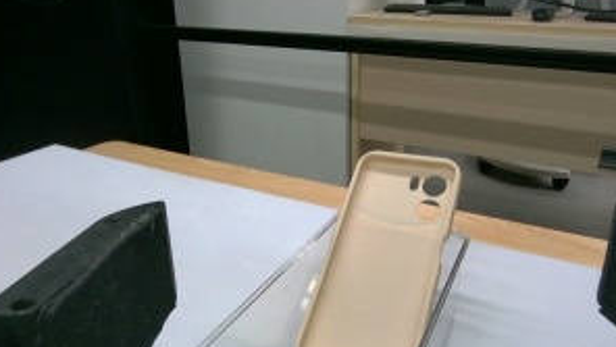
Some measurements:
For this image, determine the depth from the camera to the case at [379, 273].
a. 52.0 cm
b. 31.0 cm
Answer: b
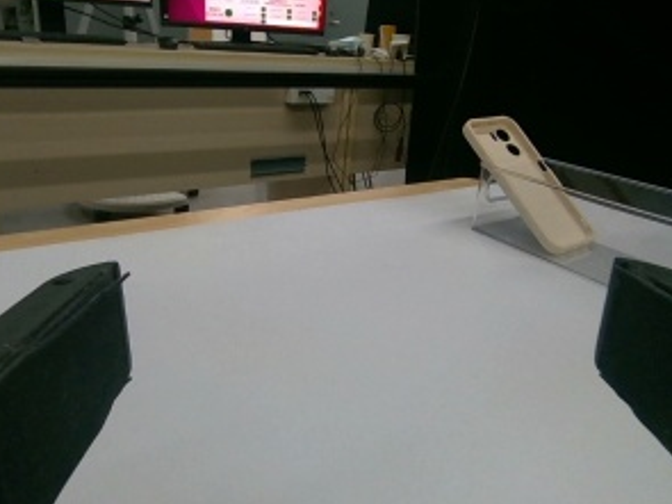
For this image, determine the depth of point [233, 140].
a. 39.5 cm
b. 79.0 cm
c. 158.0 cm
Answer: c
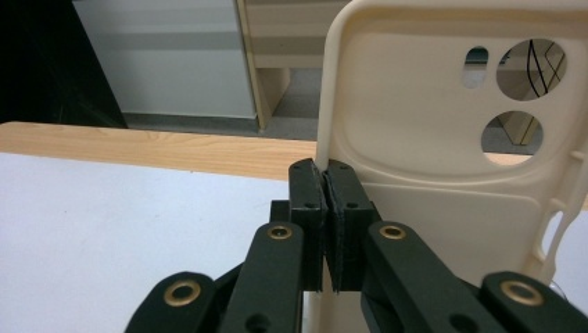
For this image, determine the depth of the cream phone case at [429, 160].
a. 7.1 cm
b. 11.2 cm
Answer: b
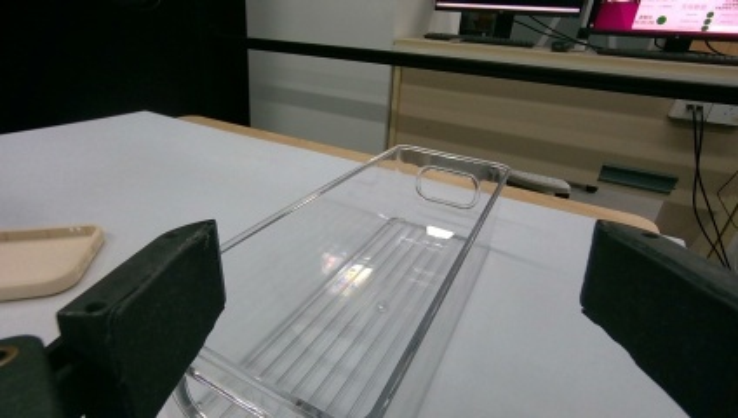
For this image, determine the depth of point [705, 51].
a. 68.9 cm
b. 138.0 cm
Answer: b
